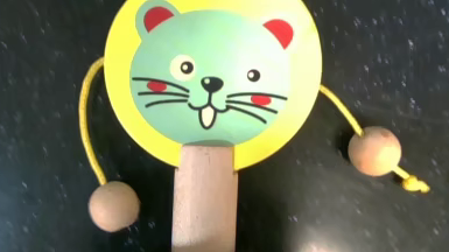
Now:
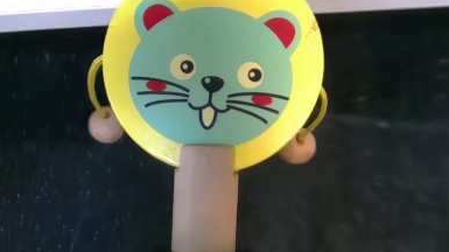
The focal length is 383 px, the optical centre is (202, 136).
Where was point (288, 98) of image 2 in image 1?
moved
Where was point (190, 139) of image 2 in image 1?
moved
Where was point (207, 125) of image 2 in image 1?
moved
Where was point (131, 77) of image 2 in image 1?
moved
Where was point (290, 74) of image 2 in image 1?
moved
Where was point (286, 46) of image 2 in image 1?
moved
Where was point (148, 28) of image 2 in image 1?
moved
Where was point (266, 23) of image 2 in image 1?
moved
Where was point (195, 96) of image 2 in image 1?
moved
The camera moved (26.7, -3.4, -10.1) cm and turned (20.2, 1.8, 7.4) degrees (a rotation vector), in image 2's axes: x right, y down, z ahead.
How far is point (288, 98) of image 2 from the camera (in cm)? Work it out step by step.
Match in image 1: it moved, so can't triangulate
Estimated depth ≈ 9.3 cm
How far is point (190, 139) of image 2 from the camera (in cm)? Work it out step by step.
Match in image 1: it moved, so can't triangulate
Estimated depth ≈ 9.4 cm
